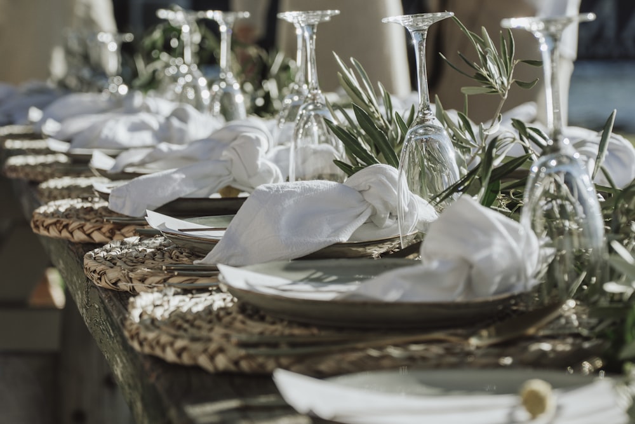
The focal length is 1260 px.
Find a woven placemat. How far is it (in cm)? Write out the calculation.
Location: (239, 323)
Endpoints: (125, 327), (594, 362)
Span in the image = √((594 − 125)² + (362 − 327)²) = 470 px
Actual span ≈ 35.7 cm
Depth = focal length × actual span / span in the image = 1260 × 35.7 / 470 = 95.7 cm
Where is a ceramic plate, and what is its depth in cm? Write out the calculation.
Location: (355, 309)
Endpoints: (221, 278), (495, 314)
Span in the image = √((495 − 221)² + (314 − 278)²) = 276 px
Actual span ≈ 21.5 cm
Depth = focal length × actual span / span in the image = 1260 × 21.5 / 276 = 98.2 cm
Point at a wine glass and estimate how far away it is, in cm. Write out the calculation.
Location: (560, 179)
Endpoints: (545, 17), (571, 294)
Span in the image = √((571 − 545)² + (294 − 17)²) = 278 px
Actual span ≈ 21.9 cm
Depth = focal length × actual span / span in the image = 1260 × 21.9 / 278 = 99.3 cm
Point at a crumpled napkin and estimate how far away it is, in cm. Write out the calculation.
Location: (317, 218)
Endpoints: (202, 260), (420, 197)
Span in the image = √((420 − 202)² + (260 − 197)²) = 227 px
Actual span ≈ 21.6 cm
Depth = focal length × actual span / span in the image = 1260 × 21.6 / 227 = 119.9 cm
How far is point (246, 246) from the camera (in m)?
1.182
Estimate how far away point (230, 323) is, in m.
1.019
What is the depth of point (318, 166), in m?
1.443
